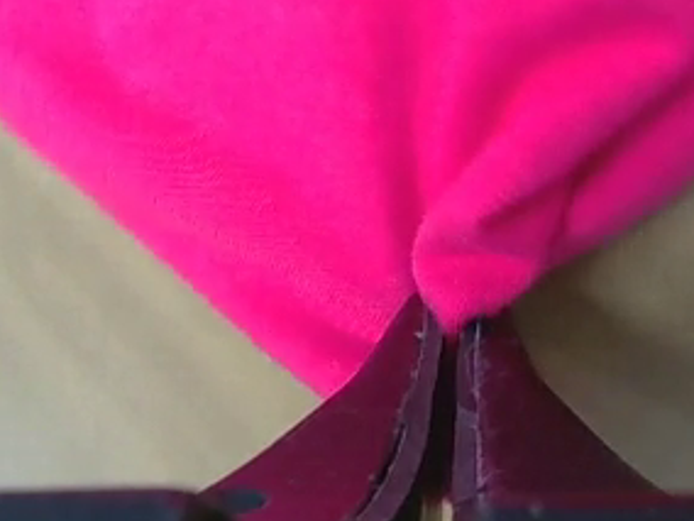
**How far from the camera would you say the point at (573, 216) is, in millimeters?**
approximately 128 mm

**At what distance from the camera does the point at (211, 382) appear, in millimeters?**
approximately 205 mm

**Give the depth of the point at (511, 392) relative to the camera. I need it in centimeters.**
approximately 10.0 cm

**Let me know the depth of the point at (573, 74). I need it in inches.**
approximately 4.6 in

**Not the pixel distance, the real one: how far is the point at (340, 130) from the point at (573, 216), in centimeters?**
approximately 3.8 cm

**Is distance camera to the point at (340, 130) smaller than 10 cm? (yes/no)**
no

